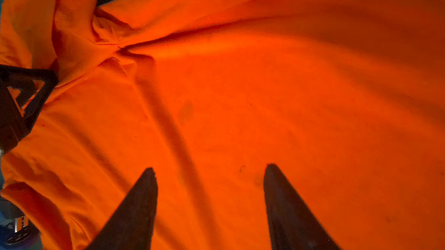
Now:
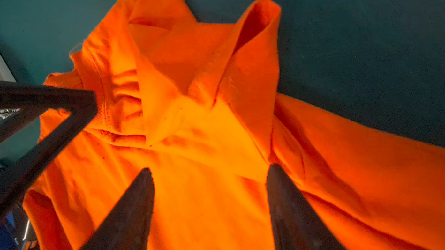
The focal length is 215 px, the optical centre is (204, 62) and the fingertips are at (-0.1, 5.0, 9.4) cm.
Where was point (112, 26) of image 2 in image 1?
[8, 32]
